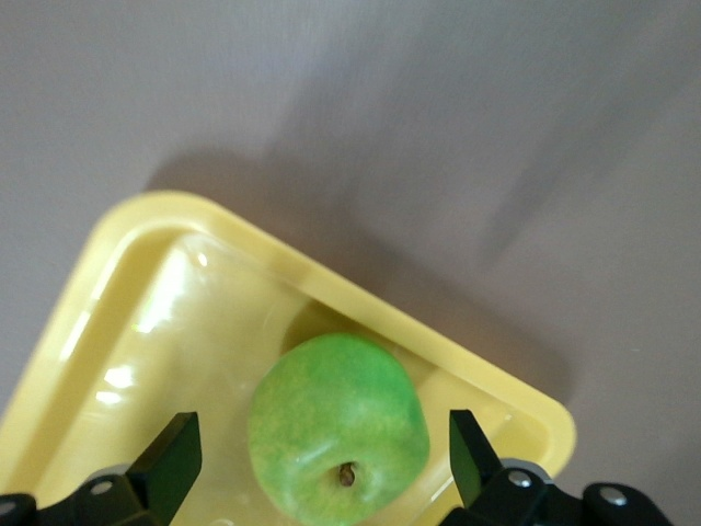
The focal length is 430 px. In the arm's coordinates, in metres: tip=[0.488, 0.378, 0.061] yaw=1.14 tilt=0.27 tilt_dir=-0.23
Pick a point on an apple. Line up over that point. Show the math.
Apple: pixel (340, 427)
Spot straight below the gripper: (325, 415)
Offset right in the picture ~ 0.005 m
Offset up in the picture ~ -0.004 m
Picture right, in the arm's axes = (cos(yaw), sin(yaw)) = (cos(1.14), sin(1.14)) = (0.418, 0.909)
Picture up, in the arm's axes = (-sin(yaw), cos(yaw)) = (-0.909, 0.418)
Move = offset right * picture right + offset up * picture up = 0.005 * (0.418, 0.909) + (-0.004) * (-0.909, 0.418) = (0.006, 0.003) m
Target = tip + move = (0.488, 0.378) + (0.006, 0.003) = (0.494, 0.381) m
Distance to move = sqrt(0.006**2 + 0.003**2) = 0.007 m
Lined up to begin with (within 0.02 m)? 0.007 < 0.02, so yes
